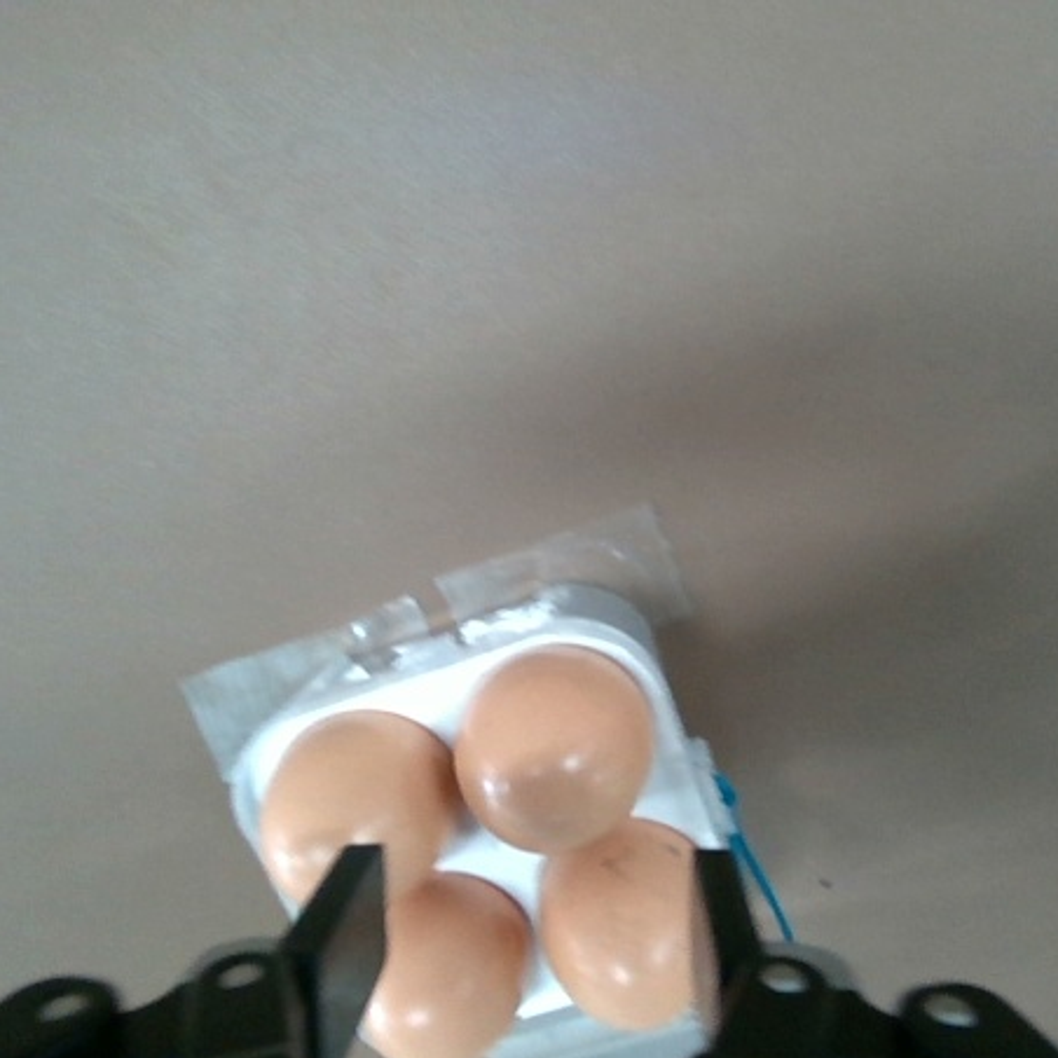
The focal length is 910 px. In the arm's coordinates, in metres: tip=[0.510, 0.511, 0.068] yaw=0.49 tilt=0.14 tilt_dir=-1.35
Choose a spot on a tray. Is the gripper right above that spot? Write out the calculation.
Tray: at (612, 630)
Where the gripper would land: (552, 829)
Offset right in the picture ≈ 0.013 m
Offset up in the picture ≈ 0.034 m
Picture right, in the arm's axes = (cos(yaw), sin(yaw)) = (cos(0.49), sin(0.49)) = (0.882, 0.471)
Picture up, in the arm's axes = (-sin(yaw), cos(yaw)) = (-0.471, 0.882)
Move = offset right * picture right + offset up * picture up = 0.013 * (0.882, 0.471) + 0.034 * (-0.471, 0.882) = (-0.005, 0.036) m
New position = tip + move = (0.510, 0.511) + (-0.005, 0.036) = (0.505, 0.547) m
Length of the move = sqrt((-0.005)^2 + 0.036^2) = 0.036 m
Lined up (within 0.02 m)? 0.036 >= 0.02, so no
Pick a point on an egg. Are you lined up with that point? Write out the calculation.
Egg: at (558, 743)
Where the gripper would land: (552, 829)
Offset right in the picture ≈ 0.001 m
Offset up in the picture ≈ 0.017 m
Picture right, in the arm's axes = (cos(yaw), sin(yaw)) = (cos(0.49), sin(0.49)) = (0.882, 0.471)
Picture up, in the arm's axes = (-sin(yaw), cos(yaw)) = (-0.471, 0.882)
Move = offset right * picture right + offset up * picture up = 0.001 * (0.882, 0.471) + 0.017 * (-0.471, 0.882) = (-0.007, 0.015) m
New position = tip + move = (0.510, 0.511) + (-0.007, 0.015) = (0.503, 0.526) m
Length of the move = sqrt((-0.007)^2 + 0.015^2) = 0.017 m
Lined up (within 0.02 m)? 0.017 < 0.02, so yes
